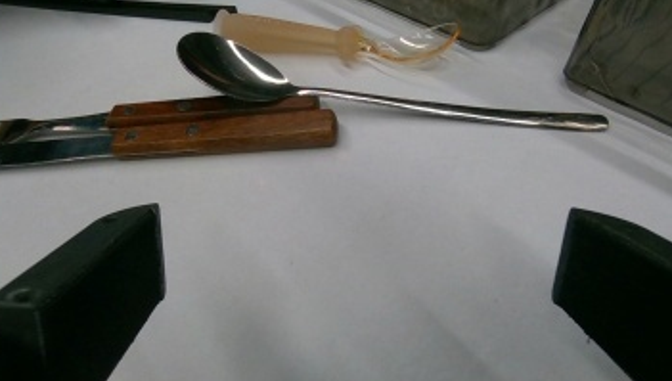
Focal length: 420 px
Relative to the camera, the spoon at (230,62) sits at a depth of 176 mm.
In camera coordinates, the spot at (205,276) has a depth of 141 mm.
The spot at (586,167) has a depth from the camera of 162 mm.
